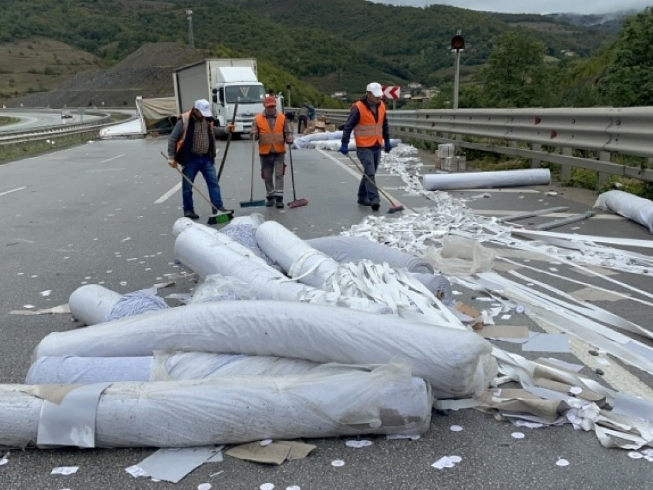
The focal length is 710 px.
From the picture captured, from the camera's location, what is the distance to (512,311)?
5.11 metres

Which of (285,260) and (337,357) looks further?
(285,260)

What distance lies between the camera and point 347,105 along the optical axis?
5974 centimetres

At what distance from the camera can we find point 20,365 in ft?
14.1

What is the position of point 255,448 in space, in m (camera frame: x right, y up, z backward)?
(-0.33, -0.94, -3.25)

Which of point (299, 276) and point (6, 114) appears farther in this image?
point (6, 114)

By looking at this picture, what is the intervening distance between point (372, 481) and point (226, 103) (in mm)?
30243

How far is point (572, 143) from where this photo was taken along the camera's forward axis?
1070cm

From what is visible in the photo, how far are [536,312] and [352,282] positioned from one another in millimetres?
1379

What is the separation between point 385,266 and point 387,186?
7648 mm

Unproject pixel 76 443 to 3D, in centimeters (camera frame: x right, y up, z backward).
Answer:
(-114, -90, -321)

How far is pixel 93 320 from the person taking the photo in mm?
4773

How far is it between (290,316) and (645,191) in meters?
7.00

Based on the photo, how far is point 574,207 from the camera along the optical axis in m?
9.15

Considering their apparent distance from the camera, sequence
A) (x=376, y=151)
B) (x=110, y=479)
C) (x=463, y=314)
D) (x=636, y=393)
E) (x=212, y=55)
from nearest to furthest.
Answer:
(x=110, y=479) → (x=636, y=393) → (x=463, y=314) → (x=376, y=151) → (x=212, y=55)

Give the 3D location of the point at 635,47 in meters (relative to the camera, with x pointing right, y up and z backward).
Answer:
(11.49, 7.33, -26.43)

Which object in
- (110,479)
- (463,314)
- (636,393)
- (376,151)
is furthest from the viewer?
(376,151)

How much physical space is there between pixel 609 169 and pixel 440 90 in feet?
102

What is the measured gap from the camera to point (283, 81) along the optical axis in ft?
197

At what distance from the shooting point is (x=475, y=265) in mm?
6119

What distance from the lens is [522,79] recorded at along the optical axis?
31.5 metres

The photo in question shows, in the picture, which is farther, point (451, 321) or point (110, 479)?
point (451, 321)

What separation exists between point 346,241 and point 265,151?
516 centimetres
